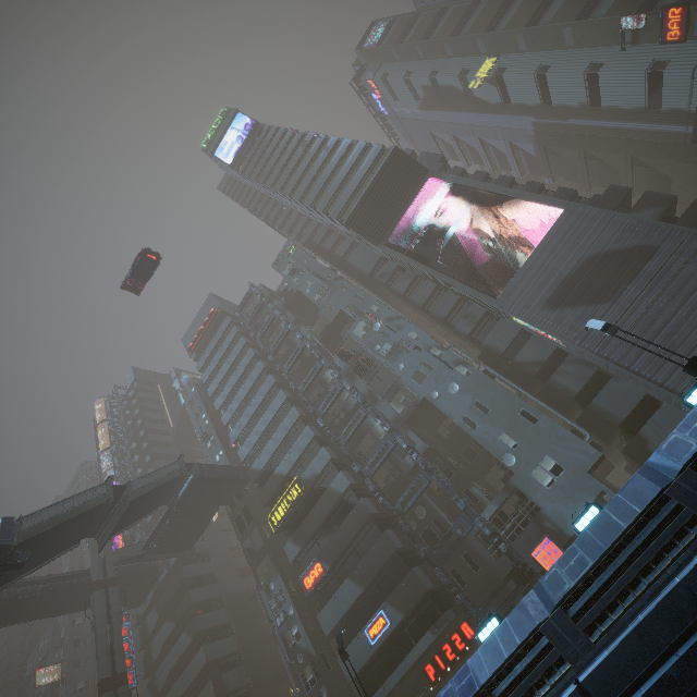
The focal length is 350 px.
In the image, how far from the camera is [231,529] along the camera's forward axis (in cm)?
5134

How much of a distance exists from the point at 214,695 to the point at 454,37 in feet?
270

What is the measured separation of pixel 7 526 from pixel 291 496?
61.9 ft

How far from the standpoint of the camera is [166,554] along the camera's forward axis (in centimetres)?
3700

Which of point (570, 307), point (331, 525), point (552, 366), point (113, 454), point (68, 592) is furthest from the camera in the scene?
point (113, 454)

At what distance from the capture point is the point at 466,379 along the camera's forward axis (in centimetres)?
2831

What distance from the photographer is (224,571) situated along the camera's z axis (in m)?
44.7

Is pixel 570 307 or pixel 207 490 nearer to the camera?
pixel 570 307

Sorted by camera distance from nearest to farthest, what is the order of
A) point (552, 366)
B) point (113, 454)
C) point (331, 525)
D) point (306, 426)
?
point (552, 366) → point (331, 525) → point (306, 426) → point (113, 454)

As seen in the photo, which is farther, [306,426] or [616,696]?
[306,426]

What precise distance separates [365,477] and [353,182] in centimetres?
3046

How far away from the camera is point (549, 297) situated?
24844 millimetres

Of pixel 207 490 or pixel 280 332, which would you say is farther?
pixel 280 332

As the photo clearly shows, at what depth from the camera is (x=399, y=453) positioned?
30.2 metres

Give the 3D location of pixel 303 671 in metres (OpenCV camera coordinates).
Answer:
(-3.61, 25.78, 27.83)

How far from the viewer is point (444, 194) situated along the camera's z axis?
42750 millimetres

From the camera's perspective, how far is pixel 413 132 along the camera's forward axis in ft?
235

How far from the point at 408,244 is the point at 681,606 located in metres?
52.2

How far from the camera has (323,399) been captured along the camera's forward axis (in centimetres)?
3734

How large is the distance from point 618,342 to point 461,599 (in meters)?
18.8

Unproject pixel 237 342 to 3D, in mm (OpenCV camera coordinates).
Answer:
(-14511, -786, 45750)

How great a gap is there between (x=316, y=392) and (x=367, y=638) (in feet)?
70.4

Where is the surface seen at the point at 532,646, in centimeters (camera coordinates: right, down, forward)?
(617, 1001, 1171)
